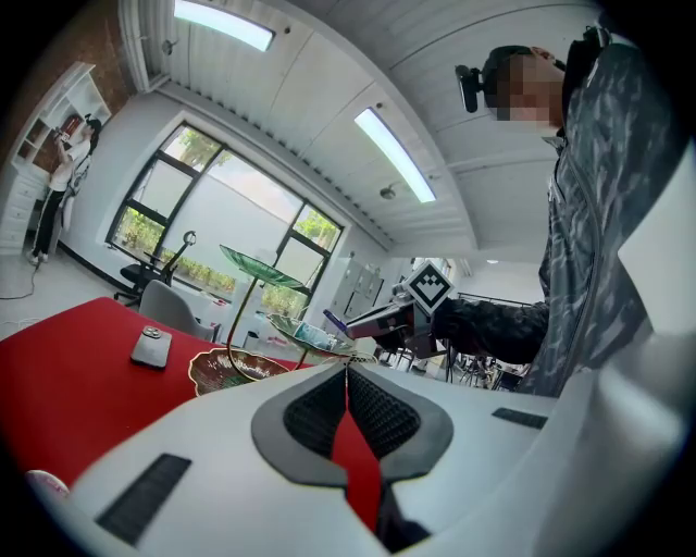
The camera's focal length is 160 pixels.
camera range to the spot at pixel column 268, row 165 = 7.2ft.
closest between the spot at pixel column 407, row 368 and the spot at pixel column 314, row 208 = The spot at pixel column 314, row 208.
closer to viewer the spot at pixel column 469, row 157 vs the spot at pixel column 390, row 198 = The spot at pixel column 469, row 157.
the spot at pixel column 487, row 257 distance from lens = 7.2ft.
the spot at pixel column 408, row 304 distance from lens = 0.8ft.
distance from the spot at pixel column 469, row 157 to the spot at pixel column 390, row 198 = 3.4ft.
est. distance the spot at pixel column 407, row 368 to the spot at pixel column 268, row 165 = 16.8ft.
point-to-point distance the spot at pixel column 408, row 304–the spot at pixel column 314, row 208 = 10.4ft.
